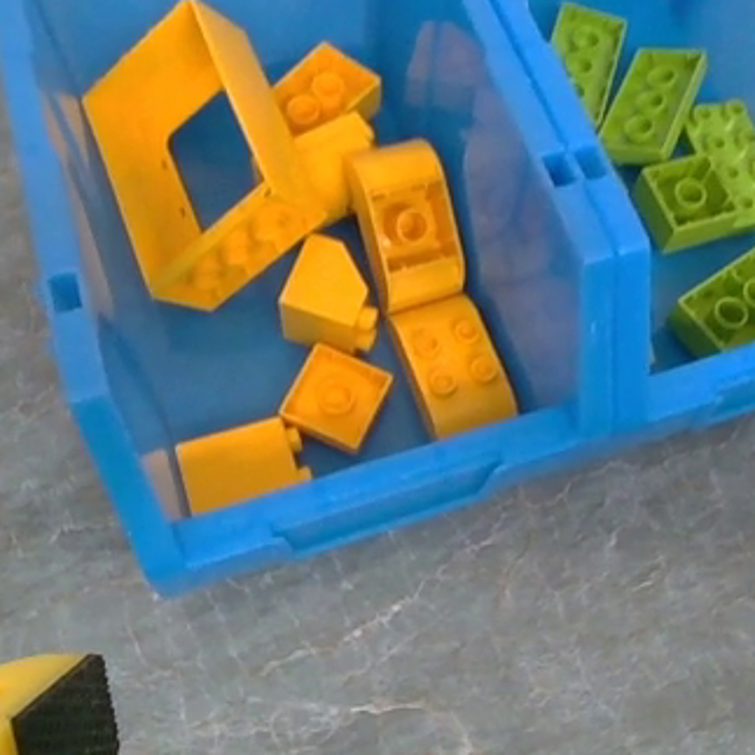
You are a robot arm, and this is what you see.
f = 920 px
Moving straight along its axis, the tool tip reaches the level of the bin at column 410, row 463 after 17.6 centimetres.
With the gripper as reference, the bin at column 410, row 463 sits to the left.
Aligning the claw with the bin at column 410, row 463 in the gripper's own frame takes 1.4 centimetres to the left and 8.3 centimetres down.
